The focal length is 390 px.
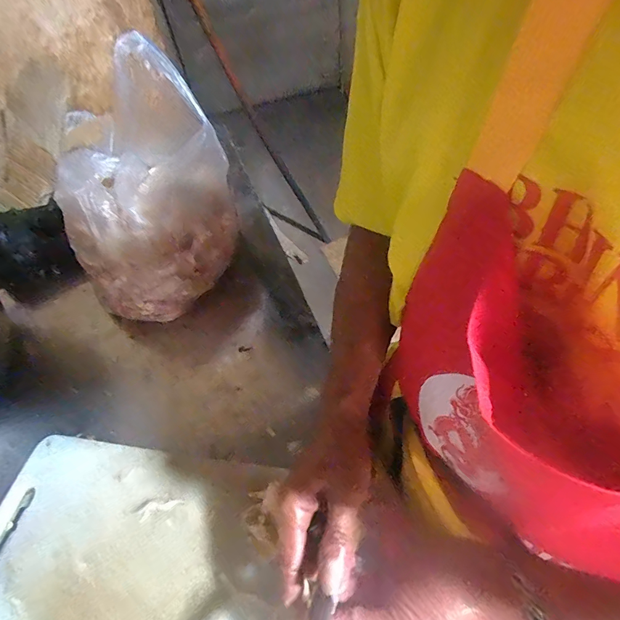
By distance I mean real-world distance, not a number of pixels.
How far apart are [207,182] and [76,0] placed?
46.2 cm

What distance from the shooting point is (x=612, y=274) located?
0.461 feet

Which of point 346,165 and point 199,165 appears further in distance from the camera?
point 199,165

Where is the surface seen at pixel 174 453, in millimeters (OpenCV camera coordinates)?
(-156, 165, 445)

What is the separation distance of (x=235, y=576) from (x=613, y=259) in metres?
0.39

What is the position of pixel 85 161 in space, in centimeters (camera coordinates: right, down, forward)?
(-28.6, -18.9, 49.1)

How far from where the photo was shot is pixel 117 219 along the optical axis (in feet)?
1.56

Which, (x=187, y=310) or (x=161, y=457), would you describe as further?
(x=187, y=310)

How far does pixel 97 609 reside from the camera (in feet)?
1.16

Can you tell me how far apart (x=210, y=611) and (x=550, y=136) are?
43.3 centimetres

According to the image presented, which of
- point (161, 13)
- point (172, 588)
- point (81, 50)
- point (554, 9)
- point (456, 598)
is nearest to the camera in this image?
point (554, 9)

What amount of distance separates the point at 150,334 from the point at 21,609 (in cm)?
32.3

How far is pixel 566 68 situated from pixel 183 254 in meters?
0.45

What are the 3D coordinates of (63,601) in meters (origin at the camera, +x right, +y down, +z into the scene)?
(-0.229, 0.270, 0.358)

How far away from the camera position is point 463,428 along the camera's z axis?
26.9 cm

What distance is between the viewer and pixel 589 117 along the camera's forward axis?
14.0 centimetres

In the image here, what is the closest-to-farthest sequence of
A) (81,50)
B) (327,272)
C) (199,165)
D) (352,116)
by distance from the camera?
1. (352,116)
2. (199,165)
3. (81,50)
4. (327,272)

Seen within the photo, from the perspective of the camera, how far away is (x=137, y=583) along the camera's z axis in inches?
14.38

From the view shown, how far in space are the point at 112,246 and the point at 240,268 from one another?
20.5 cm

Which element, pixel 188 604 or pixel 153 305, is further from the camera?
pixel 153 305

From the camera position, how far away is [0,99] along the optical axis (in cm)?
73.5

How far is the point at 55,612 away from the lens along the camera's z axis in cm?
35.2

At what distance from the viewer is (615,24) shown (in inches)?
5.00
